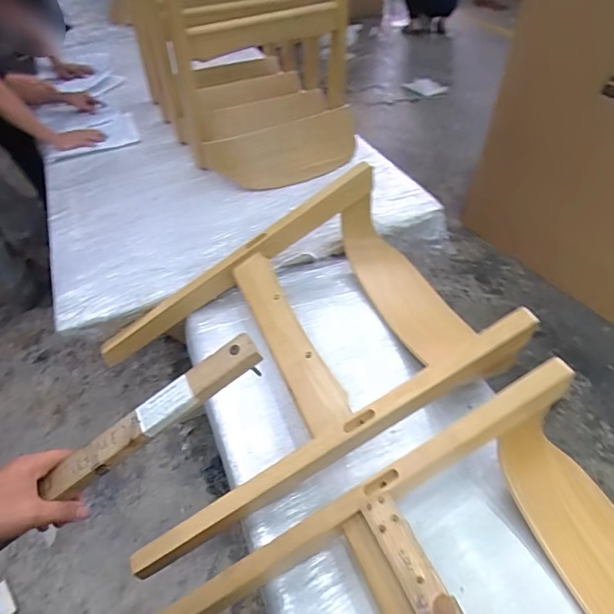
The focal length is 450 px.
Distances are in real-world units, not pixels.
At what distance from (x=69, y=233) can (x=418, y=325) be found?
3.196ft

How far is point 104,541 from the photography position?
54.20 inches

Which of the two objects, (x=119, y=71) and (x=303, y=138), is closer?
(x=303, y=138)

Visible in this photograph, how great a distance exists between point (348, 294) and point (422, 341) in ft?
0.68

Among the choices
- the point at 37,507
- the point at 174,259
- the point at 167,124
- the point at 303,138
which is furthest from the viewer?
the point at 167,124

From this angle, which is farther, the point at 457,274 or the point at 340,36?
the point at 457,274

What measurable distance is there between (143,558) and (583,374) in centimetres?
170.3

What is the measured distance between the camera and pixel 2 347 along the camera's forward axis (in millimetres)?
2028

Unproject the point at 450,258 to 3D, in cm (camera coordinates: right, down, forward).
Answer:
(66.1, -22.3, 205.7)

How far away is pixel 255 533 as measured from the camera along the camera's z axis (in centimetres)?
69.8

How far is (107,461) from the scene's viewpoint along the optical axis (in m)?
0.51

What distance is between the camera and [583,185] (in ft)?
5.95

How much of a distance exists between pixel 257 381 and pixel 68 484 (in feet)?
1.31

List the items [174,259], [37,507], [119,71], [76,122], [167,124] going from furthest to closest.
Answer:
[119,71]
[76,122]
[167,124]
[174,259]
[37,507]

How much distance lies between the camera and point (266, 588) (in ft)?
2.12

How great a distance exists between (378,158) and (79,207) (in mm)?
902

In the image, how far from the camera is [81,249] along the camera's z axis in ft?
3.88

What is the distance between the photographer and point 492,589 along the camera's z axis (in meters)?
0.63

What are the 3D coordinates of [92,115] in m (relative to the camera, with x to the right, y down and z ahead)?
(-0.891, -0.794, 1.851)

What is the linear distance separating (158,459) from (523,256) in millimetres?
1796

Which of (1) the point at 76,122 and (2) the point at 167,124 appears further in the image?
(1) the point at 76,122

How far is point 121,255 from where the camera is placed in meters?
1.13

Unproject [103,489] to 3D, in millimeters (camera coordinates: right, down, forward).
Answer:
(-682, 613, 1493)
